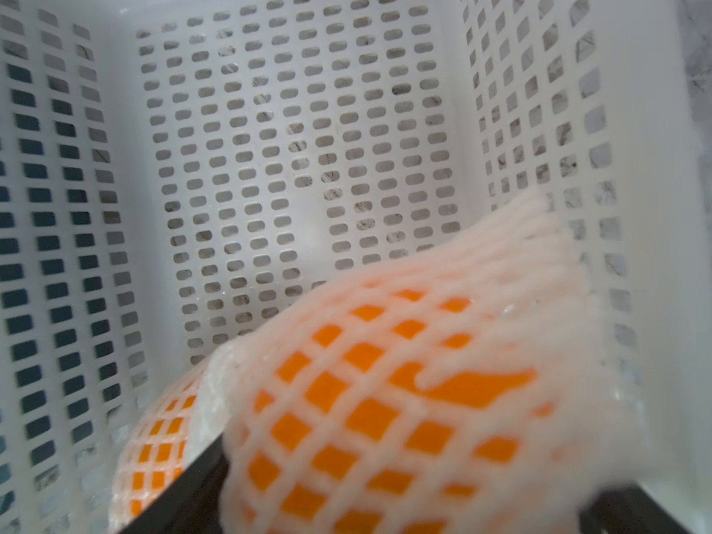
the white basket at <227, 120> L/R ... left
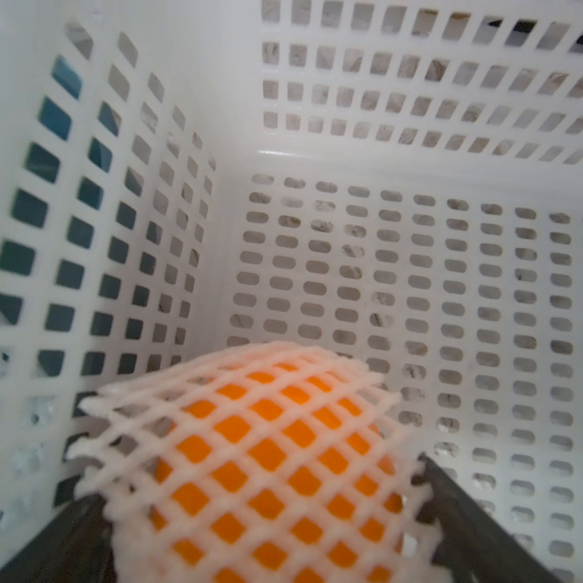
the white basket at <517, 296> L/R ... right
